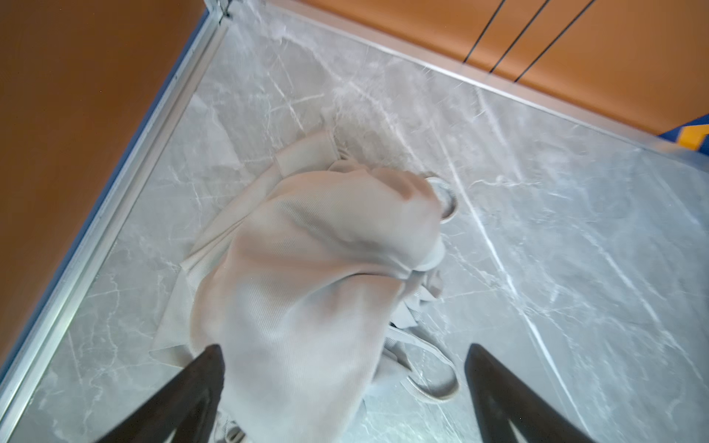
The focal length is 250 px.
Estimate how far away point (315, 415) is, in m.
0.14
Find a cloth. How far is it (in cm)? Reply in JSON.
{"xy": [314, 259], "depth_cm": 16.0}
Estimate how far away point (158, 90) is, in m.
0.31
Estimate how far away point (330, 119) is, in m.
0.28
